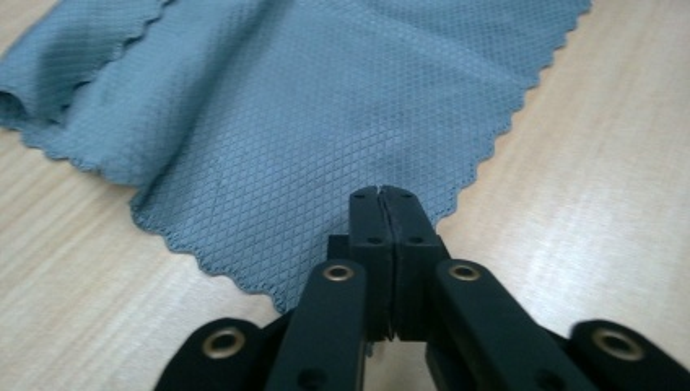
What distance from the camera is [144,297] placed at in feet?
0.354

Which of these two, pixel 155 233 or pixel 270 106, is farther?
pixel 270 106

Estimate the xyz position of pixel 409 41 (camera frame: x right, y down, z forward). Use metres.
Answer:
(0.028, -0.068, 0.155)

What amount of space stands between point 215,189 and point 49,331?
0.063 metres

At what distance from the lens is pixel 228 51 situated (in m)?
0.145

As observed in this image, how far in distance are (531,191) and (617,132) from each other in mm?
45

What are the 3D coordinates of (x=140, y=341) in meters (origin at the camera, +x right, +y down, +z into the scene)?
(-0.060, 0.042, 0.102)

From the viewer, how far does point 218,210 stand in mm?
104

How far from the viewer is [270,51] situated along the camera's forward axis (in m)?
0.152

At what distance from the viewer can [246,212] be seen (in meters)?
0.104

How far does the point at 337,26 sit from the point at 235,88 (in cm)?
5.7

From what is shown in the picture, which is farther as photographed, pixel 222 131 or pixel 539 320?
pixel 222 131

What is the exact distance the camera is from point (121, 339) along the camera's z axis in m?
0.103

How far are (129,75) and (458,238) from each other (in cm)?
14.1

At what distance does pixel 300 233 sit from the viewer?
0.100m

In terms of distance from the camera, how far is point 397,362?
0.097 m

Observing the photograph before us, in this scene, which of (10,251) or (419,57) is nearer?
(10,251)

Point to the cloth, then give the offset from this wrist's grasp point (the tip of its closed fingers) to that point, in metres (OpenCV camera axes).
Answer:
(326, 114), offset (-0.017, -0.037, 0.017)
